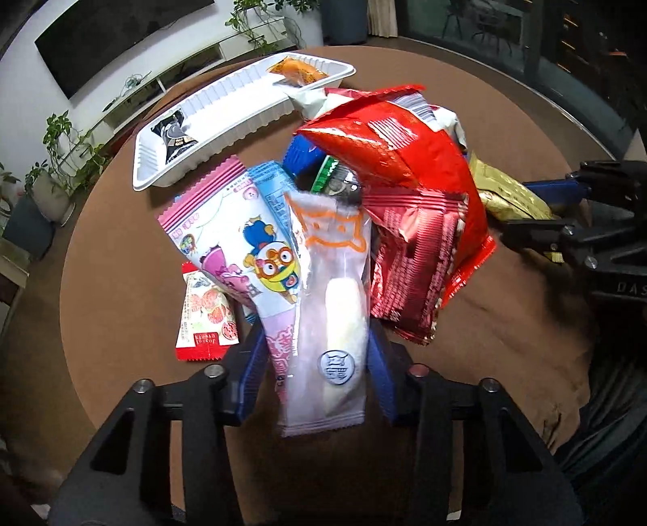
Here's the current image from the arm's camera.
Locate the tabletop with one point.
column 121, row 251
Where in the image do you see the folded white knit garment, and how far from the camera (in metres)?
not in the image
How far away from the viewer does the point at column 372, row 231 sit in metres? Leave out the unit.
0.110
